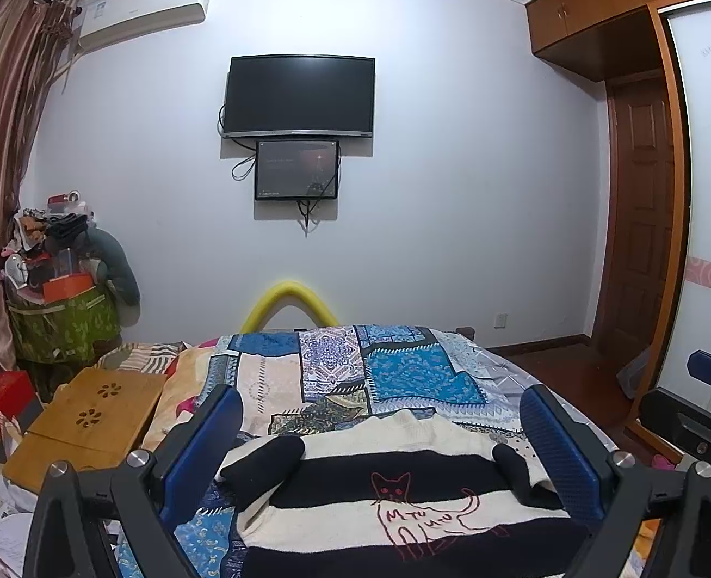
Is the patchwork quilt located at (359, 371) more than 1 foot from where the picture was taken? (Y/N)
Y.
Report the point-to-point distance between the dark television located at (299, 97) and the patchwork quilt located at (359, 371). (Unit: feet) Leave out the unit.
4
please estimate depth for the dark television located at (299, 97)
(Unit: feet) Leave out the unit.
5
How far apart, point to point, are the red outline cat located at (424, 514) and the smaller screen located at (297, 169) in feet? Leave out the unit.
5
